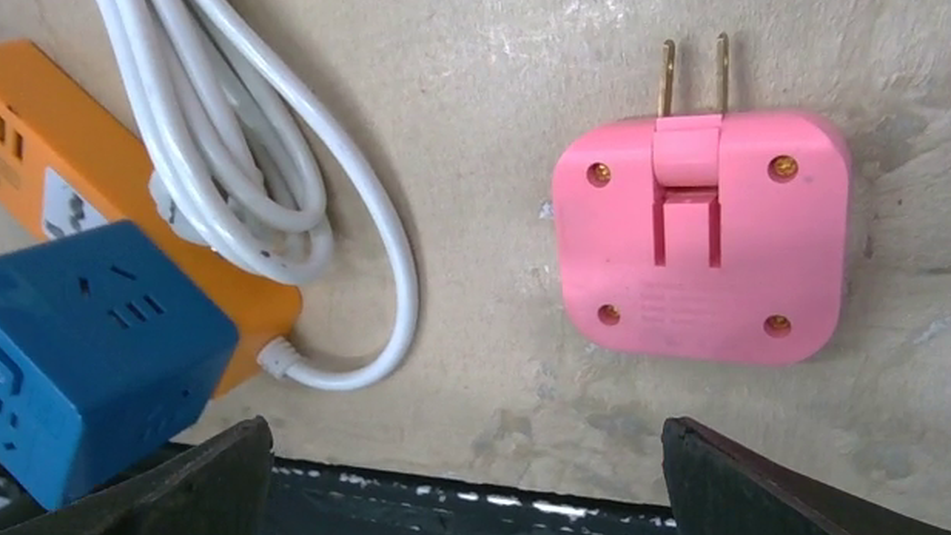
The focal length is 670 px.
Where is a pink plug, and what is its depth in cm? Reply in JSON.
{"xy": [702, 199], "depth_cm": 15.0}
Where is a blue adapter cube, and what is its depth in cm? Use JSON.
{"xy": [85, 346], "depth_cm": 18.8}
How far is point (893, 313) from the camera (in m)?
0.155
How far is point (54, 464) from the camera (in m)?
0.194
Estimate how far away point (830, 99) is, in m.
0.144
